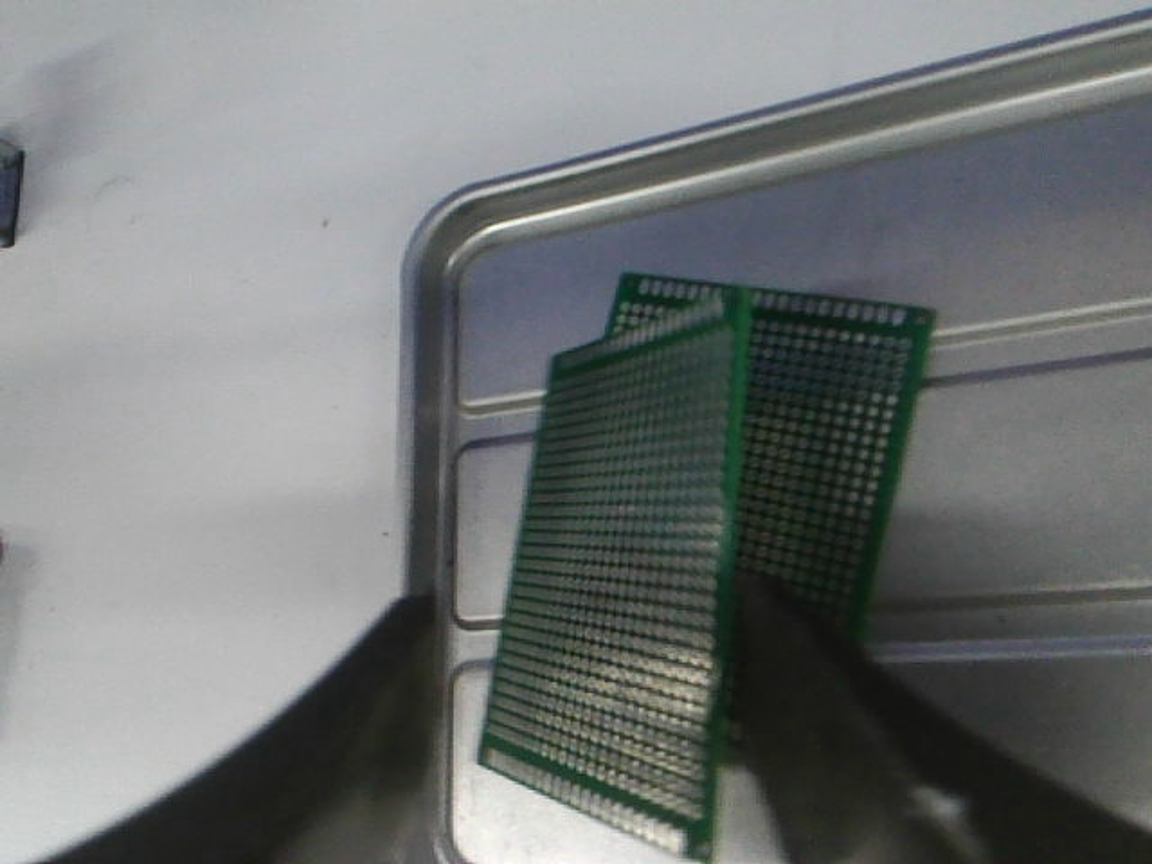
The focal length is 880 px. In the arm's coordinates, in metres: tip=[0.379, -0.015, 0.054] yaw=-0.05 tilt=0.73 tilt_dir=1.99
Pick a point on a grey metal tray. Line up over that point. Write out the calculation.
Grey metal tray: at (978, 189)
Going straight down, the gripper lands at: (696, 655)
Error right in the image ≈ 0.057 m
Error up in the image ≈ 0.081 m
Image right, in the arm's axes = (cos(yaw), sin(yaw)) = (cos(-0.05), sin(-0.05)) = (0.999, -0.050)
Image up, in the arm's axes = (-sin(yaw), cos(yaw)) = (0.050, 0.999)
Move = error right × image right + error up × image up = 0.057 × (0.999, -0.050) + 0.081 × (0.050, 0.999) = (0.061, 0.078) m
Target = tip + move = (0.379, -0.015) + (0.061, 0.078) = (0.440, 0.063) m
Distance to move = √(0.061² + 0.078²) = 0.099 m
Lined up before moving (within 0.02 m)? 0.099 ≥ 0.02, so no
